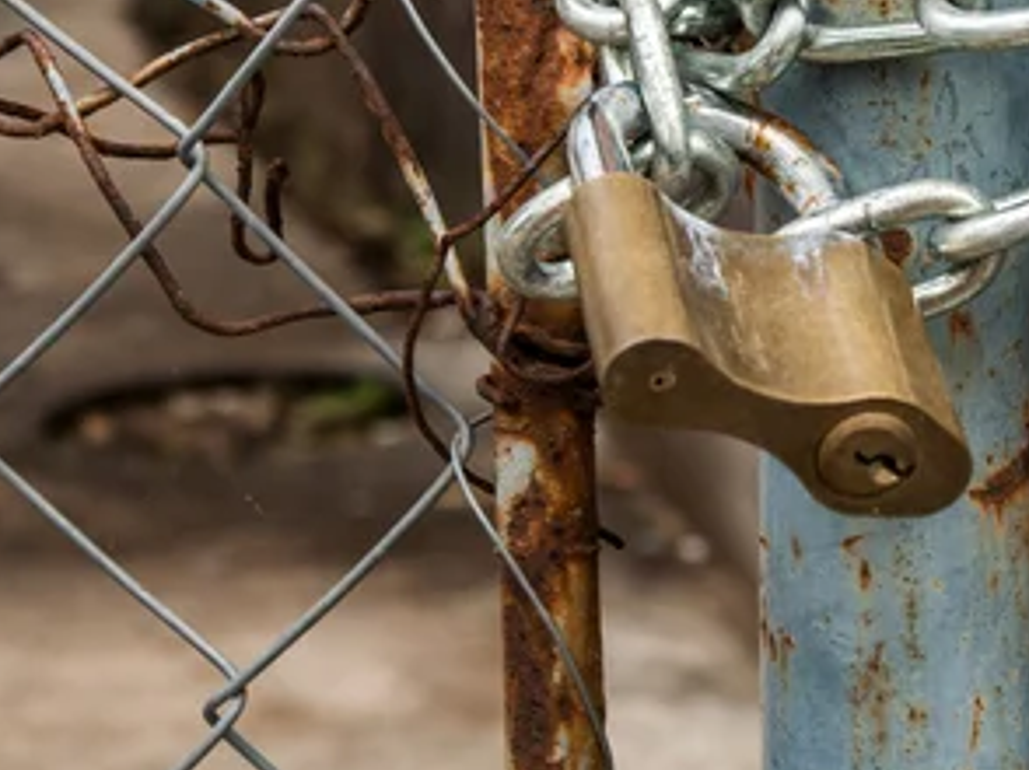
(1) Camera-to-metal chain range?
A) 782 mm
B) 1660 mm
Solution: A
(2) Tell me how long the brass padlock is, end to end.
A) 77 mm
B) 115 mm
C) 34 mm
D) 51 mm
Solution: A
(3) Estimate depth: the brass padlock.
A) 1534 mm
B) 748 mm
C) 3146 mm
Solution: B
